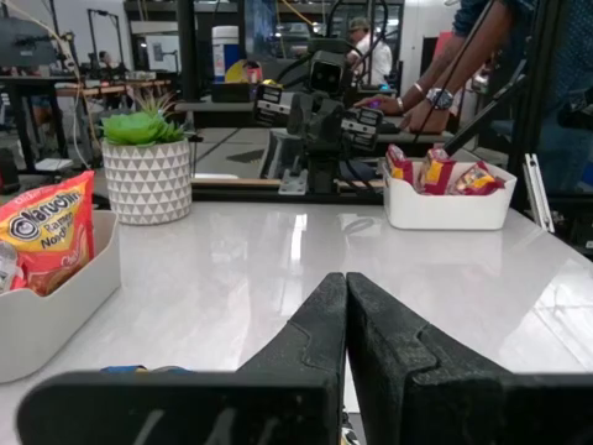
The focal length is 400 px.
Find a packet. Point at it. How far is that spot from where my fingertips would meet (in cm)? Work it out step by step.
Where the fingertips would meet: pixel (346, 296), depth: about 11.0 cm
Packet: pixel (36, 230), depth: about 33.4 cm
Ahead = object depth - fingertip depth = 33.4 - 11.0 = 22.4 cm
Right of the fingertips: about -24.1 cm
Down from the fingertips: about -1.5 cm
Straight-line distance = sqrt(ahead^2 + right^2 + down^2) = sqrt(22.4^2 + (-24.1)^2 + (-1.5)^2) = 32.9 cm
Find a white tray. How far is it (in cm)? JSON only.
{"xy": [16, 325], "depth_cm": 30.4}
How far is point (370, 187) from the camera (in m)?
0.793
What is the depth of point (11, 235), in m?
0.316
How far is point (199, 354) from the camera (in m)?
0.356
